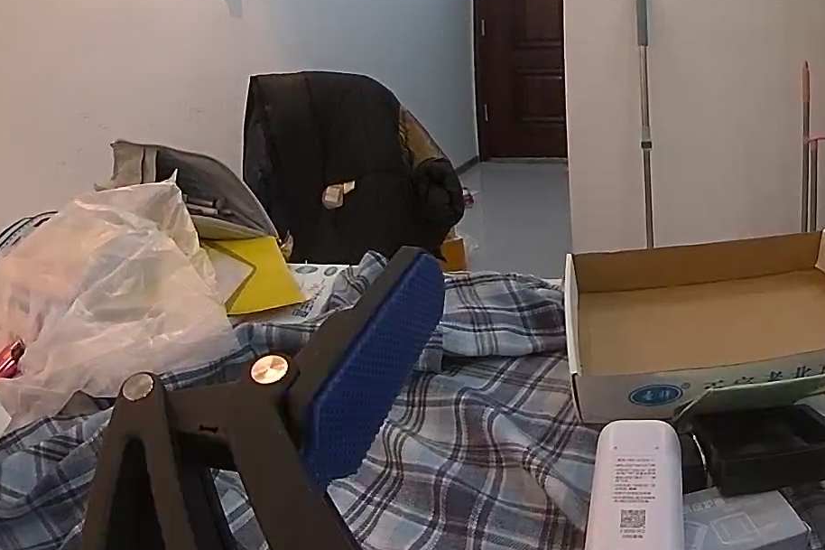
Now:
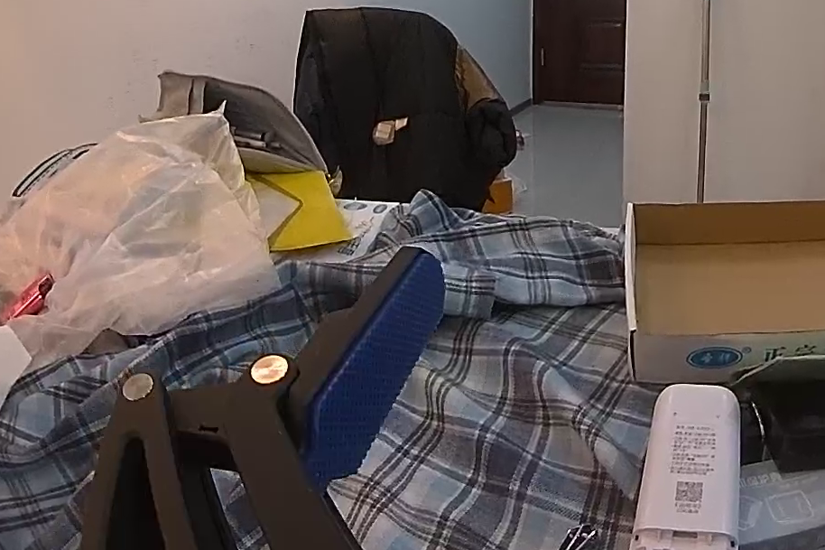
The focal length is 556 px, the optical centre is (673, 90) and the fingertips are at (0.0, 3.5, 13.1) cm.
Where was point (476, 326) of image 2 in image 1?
[427, 379]
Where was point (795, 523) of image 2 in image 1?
[741, 543]
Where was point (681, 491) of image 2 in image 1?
[625, 518]
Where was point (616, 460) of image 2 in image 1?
[566, 496]
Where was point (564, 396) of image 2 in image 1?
[514, 439]
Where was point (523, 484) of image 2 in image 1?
[480, 523]
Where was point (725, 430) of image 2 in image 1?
[664, 460]
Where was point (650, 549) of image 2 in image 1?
out of view
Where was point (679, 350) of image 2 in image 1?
[621, 390]
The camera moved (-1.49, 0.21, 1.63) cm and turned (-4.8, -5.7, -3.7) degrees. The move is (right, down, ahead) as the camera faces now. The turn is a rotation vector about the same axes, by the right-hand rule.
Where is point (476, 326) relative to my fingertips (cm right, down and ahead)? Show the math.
Same point in image 1: (427, 379)
Lens distortion: too large to triangulate
Depth by eye ~ 31.3 cm
Right of the camera ~ -12.5 cm
Down from the camera ~ 14.9 cm
From the fingertips = (right, down, depth) - fingertips = (-12.5, 14.9, 31.3) - (0.0, 3.5, 13.1) = (-12.5, 11.4, 18.2) cm
Would the fingertips close on that exact spot? no
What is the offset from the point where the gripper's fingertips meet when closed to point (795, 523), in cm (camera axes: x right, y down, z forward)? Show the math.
Same point in image 1: (741, 543)
Lens distortion: too large to triangulate
Depth by eye ~ 17.0 cm
Right of the camera ~ 4.9 cm
Down from the camera ~ 17.5 cm
From the fingertips = (right, down, depth) - fingertips = (4.9, 17.5, 17.0) - (0.0, 3.5, 13.1) = (4.9, 14.0, 3.9) cm
Would the fingertips close on that exact spot? no
